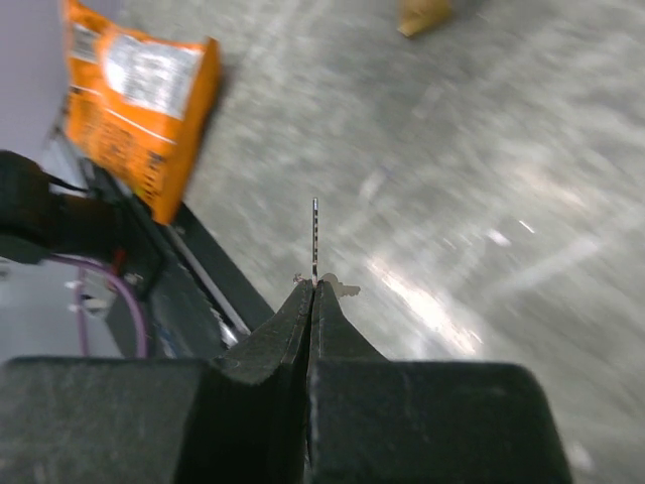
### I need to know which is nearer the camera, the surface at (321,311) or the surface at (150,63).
surface at (321,311)

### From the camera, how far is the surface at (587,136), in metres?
0.19

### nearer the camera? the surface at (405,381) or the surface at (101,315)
surface at (405,381)

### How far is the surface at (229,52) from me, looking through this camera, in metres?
0.37

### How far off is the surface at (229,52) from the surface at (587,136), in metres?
0.31

